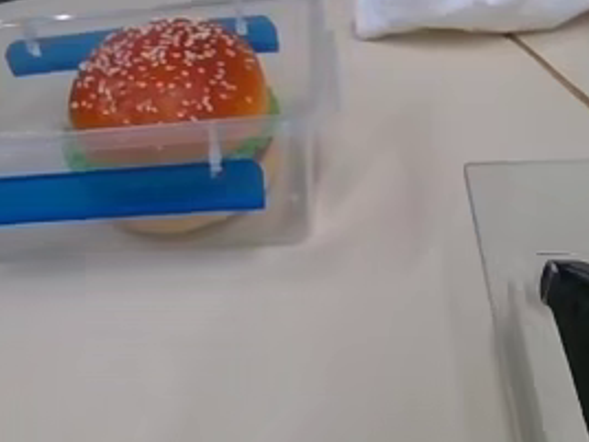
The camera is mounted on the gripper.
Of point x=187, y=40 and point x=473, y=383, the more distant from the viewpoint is point x=187, y=40.
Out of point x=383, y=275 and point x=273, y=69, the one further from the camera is point x=273, y=69.
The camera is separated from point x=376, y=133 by 44 cm.
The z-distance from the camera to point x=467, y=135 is 43 cm.
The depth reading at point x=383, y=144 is 43 cm.
